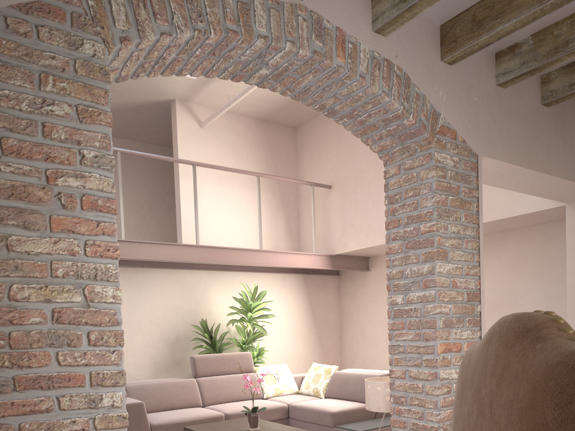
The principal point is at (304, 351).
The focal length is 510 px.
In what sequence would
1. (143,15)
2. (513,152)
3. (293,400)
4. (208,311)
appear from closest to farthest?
1. (143,15)
2. (513,152)
3. (293,400)
4. (208,311)

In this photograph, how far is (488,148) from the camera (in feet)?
10.4

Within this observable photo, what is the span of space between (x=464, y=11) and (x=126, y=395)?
266 centimetres

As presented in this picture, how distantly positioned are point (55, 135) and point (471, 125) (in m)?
2.37

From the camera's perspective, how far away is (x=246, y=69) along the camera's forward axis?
245 cm

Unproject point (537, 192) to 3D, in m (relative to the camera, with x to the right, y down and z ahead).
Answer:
(1.87, -1.28, 4.10)

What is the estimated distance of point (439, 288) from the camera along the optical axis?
9.62ft

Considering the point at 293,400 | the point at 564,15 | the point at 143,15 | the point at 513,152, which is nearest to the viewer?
the point at 143,15

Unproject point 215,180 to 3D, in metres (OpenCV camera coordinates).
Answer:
(-1.22, -2.35, 7.00)

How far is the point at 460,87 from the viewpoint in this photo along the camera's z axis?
2999mm

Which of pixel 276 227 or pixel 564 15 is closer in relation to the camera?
pixel 564 15

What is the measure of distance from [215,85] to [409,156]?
4.29m

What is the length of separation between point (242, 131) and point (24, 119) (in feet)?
19.8

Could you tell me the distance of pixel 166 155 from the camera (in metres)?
8.35

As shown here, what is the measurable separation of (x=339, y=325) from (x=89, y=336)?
6.57m

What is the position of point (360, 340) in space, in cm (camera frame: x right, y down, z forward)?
(87, -17, 786)

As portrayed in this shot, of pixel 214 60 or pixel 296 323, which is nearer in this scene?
pixel 214 60

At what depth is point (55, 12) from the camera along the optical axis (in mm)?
1716

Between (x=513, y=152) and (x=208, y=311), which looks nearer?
(x=513, y=152)

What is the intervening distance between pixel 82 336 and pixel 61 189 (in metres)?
0.51

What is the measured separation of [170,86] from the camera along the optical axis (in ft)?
20.7

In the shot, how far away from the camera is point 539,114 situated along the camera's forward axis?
3.52 m

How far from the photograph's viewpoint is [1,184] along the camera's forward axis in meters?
1.63
